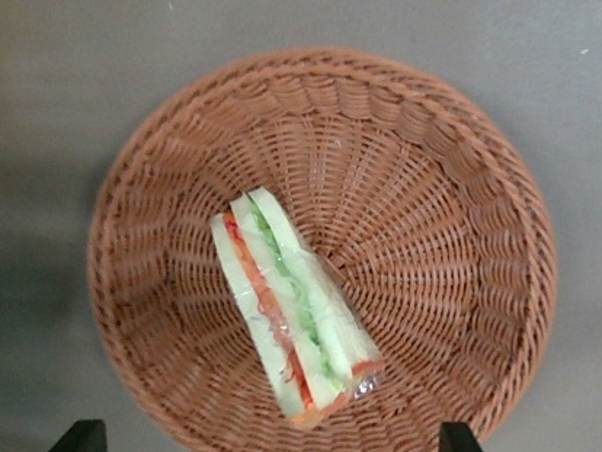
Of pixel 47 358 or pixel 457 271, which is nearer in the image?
pixel 457 271

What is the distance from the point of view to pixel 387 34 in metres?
0.364

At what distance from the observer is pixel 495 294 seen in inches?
14.35

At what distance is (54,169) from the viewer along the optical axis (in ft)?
1.355

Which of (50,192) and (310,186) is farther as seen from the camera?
(50,192)

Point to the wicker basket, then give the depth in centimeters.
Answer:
[461,183], 35.9 centimeters

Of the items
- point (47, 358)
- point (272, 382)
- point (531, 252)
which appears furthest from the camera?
point (47, 358)

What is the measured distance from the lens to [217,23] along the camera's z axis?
37.7 cm

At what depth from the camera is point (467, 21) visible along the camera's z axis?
35.6 centimetres

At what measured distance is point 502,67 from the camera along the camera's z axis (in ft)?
1.178

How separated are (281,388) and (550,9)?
11.03 inches

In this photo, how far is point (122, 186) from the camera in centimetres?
34.9

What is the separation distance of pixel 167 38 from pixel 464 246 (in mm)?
241

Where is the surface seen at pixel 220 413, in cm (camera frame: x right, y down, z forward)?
(-5.8, 13.5, 40.1)

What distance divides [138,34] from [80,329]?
0.736ft

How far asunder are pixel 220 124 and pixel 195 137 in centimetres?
1.8

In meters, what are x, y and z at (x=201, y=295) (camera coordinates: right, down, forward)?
(-0.071, 0.050, 0.405)

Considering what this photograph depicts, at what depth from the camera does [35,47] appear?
15.55 inches
